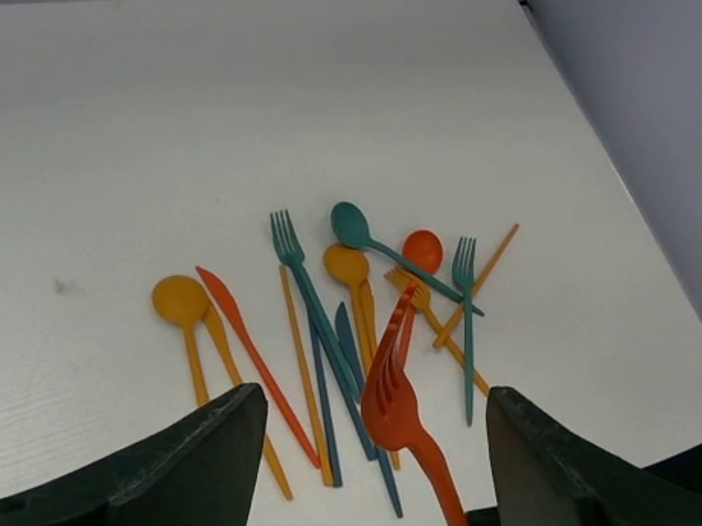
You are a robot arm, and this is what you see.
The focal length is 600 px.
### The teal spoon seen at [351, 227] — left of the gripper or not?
yes

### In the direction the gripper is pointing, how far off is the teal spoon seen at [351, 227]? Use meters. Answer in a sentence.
Along where the gripper points, the separation between its tips and the teal spoon seen at [351, 227] is 0.328 meters.

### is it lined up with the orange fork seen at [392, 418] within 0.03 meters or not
yes

